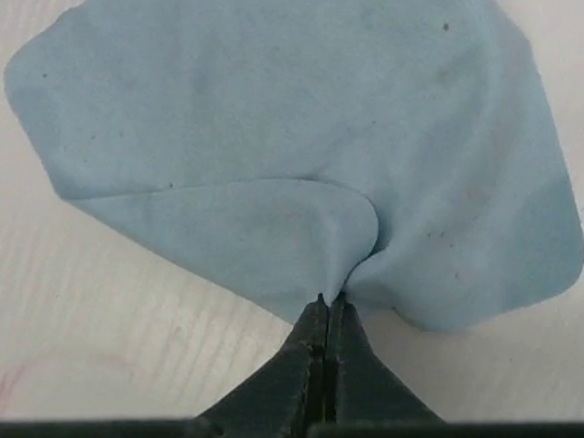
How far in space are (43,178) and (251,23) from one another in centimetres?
7.3

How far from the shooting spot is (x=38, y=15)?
0.556ft

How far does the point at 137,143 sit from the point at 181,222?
2.4 centimetres

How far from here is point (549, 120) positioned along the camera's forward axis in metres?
0.135

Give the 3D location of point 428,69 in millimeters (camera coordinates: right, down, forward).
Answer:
(32, -35, 140)

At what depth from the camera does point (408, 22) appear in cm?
14.0

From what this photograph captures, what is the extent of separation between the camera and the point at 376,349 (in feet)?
0.494

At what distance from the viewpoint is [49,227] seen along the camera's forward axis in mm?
173

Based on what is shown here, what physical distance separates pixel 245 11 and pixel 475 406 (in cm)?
11.4

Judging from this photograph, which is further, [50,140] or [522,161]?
[50,140]

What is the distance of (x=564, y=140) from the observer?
135mm

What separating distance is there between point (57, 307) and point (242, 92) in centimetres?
8.1

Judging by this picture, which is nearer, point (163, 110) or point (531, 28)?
point (531, 28)

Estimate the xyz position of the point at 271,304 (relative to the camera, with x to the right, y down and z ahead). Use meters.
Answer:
(-0.005, 0.022, 0.156)

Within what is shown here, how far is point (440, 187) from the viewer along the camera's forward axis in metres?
0.140

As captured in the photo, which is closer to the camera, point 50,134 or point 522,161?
point 522,161

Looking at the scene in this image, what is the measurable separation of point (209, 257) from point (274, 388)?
71 mm

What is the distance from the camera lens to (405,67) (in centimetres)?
14.1

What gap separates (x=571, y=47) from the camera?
13.4 cm

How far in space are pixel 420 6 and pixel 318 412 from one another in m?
0.098

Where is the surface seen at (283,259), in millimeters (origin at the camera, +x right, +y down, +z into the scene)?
(-2, 10, 152)
